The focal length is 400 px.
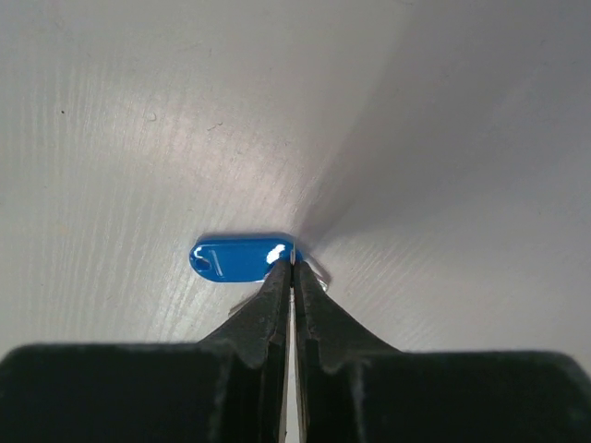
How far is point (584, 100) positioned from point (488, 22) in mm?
36

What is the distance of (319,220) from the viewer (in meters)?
0.15

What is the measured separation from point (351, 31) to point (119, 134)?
8.9 centimetres

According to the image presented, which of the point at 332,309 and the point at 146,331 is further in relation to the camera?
the point at 146,331

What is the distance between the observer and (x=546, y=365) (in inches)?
1.30

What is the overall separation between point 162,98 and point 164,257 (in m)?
0.07

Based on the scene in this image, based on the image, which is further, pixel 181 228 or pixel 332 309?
pixel 181 228

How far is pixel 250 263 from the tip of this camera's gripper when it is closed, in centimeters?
2.2

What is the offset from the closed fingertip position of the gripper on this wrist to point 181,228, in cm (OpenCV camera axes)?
(-4.6, -1.4, 1.5)

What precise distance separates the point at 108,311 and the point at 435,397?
0.678ft

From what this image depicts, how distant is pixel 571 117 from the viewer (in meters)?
0.12

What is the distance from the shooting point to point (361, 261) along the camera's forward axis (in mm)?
157

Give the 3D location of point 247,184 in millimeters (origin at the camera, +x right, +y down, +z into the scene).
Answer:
(-18, -14, 147)

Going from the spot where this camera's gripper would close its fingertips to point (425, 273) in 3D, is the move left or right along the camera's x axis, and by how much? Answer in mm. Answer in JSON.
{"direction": "right", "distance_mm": 52}

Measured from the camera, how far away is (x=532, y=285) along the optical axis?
149mm

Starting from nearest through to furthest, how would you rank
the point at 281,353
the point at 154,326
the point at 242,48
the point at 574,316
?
the point at 281,353 → the point at 242,48 → the point at 574,316 → the point at 154,326

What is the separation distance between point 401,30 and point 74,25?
102mm

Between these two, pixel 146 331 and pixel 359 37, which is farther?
pixel 146 331

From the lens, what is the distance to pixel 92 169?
156 mm

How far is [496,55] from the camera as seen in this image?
11.0 centimetres

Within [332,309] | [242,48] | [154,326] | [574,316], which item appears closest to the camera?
[332,309]

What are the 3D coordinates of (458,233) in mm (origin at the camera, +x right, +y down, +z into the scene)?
(59, 4, 142)

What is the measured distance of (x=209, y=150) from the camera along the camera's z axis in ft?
0.47

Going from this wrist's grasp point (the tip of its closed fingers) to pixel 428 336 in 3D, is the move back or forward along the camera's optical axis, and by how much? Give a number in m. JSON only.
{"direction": "forward", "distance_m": 0.024}

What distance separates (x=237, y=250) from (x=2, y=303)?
0.505 feet

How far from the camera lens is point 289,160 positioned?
139mm

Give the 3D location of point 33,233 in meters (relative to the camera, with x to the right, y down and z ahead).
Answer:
(-0.121, 0.006, 0.183)
